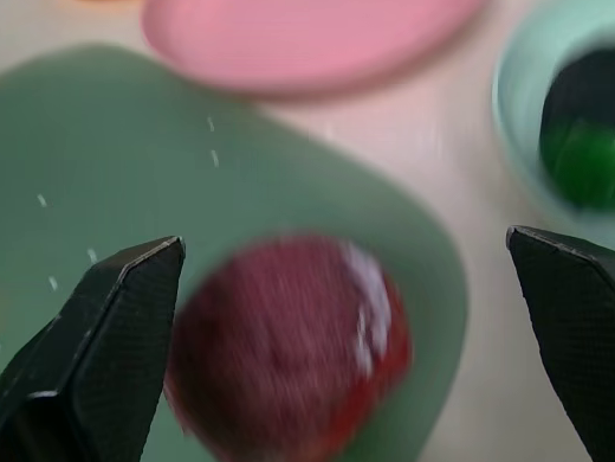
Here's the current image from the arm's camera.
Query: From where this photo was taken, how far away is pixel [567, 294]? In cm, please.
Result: 8.0 cm.
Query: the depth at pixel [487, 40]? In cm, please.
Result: 21.6 cm.
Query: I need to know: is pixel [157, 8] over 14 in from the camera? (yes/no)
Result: No.
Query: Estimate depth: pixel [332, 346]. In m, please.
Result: 0.106 m.
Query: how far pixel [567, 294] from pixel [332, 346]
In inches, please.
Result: 1.9 in.
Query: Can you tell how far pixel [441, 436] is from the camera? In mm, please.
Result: 127 mm.
